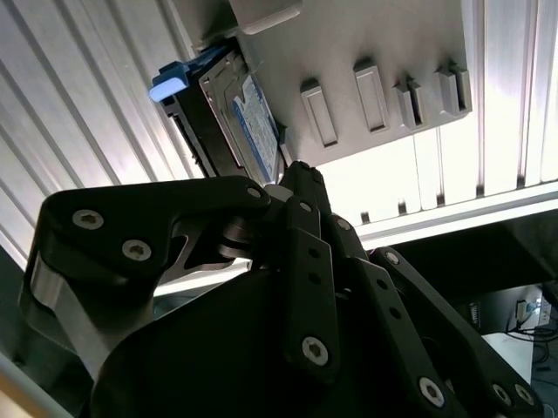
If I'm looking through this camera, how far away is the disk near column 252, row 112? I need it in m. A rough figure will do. approximately 0.23 m
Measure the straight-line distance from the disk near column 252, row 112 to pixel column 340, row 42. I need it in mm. approximately 107 mm
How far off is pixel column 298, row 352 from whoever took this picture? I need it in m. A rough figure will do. approximately 0.06 m
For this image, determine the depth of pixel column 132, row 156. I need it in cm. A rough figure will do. approximately 34 cm
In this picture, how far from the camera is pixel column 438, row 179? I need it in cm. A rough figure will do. approximately 34 cm
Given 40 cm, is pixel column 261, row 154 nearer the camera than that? yep
